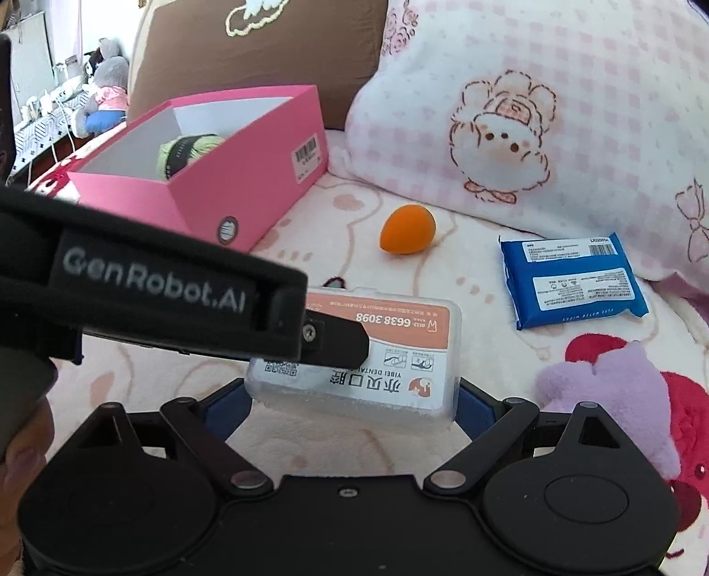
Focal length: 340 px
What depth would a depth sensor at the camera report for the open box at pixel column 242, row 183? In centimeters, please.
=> roughly 27.3 centimeters
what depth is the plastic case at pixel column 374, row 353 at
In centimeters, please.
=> roughly 12.3 centimeters
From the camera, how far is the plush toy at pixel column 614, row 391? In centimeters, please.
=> roughly 14.5 centimeters
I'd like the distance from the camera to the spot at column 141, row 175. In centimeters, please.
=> roughly 42.2 centimeters
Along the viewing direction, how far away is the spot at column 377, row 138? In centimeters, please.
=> roughly 32.7 centimeters
